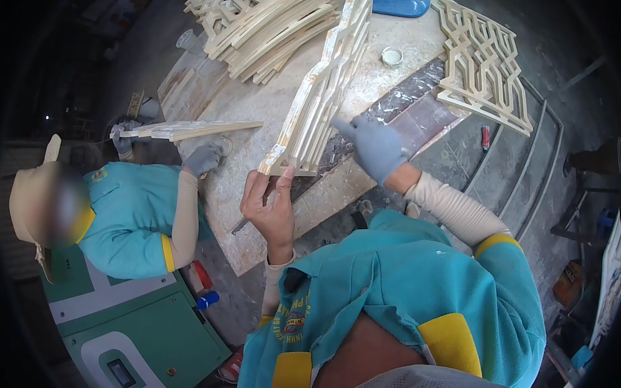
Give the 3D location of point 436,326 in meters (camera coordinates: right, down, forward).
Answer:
(0.098, 0.104, 0.117)

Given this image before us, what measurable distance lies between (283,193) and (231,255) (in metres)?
0.500

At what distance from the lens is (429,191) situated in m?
0.289

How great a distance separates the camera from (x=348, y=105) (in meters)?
0.525

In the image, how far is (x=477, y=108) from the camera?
382 mm

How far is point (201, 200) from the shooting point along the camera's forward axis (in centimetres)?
70.4

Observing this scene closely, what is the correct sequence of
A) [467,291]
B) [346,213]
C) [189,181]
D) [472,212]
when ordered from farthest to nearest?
[346,213] → [189,181] → [472,212] → [467,291]

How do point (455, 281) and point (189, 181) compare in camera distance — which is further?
point (189, 181)

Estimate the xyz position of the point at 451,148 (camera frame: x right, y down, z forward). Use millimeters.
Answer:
(943, -313, 1138)

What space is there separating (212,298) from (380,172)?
2.094 meters

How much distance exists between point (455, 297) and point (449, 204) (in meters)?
0.173

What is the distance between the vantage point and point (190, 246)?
0.500 meters

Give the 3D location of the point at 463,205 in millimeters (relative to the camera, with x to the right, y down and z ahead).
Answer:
(246, 18, 270)

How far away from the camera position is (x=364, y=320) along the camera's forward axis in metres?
0.179

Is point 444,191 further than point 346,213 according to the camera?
No

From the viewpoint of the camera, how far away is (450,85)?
39.5 cm

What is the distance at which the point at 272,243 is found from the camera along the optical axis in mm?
302

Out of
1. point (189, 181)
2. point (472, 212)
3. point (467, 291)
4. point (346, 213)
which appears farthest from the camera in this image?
point (346, 213)

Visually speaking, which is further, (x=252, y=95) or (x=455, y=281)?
(x=252, y=95)

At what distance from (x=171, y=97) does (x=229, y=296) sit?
1780 millimetres

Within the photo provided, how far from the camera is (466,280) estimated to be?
0.539ft

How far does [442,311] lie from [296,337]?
163 millimetres

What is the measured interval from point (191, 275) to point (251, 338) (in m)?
1.988
